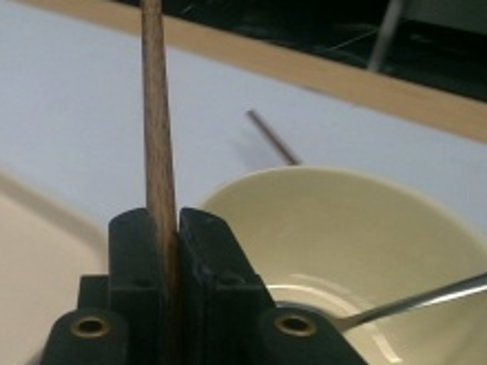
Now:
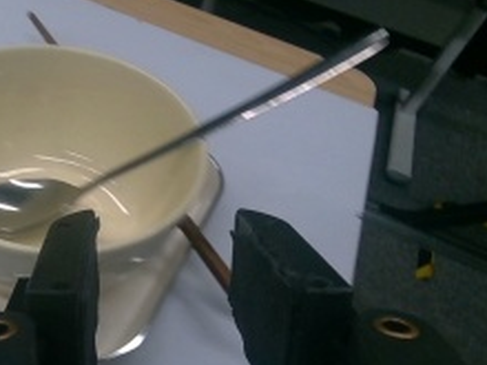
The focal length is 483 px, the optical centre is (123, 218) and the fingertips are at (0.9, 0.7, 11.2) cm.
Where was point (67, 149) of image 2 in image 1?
[321, 272]
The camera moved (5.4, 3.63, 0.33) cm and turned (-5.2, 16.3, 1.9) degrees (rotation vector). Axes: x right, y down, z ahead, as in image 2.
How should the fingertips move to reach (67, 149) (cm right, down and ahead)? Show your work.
Match in image 1: (321, 272)
Lens distortion: small
Without the rotation = (321, 272) rotated by (5.2, -16.3, -1.9) degrees = (174, 222)
Parallax in x = 174 - 67 = 107 px
Pixels from centre = 174 - 123 = 51 px
Depth = (focal length · move right - pixels from centre · move ahead) / parallax = (483 · 5.4 - 51 · 0.33) / 107 = (2608.2 - 16.83) / 107 = 2591.37 / 107 = 24.2 cm
Right of the camera = (x - centre x) · depth / focal length = (67 - 123) · 24.2 / 483 = -2.8 cm
Down from the camera = (y - centre y) · depth / focal length = (149 - 218) · 24.2 / 483 = -3.5 cm
Offset = (right, down, depth) - fingertips = (-2.8, -3.5, 24.2) - (0.9, 0.7, 11.2) = (-3.7, -4.2, 13.0) cm
Between the fingers? no
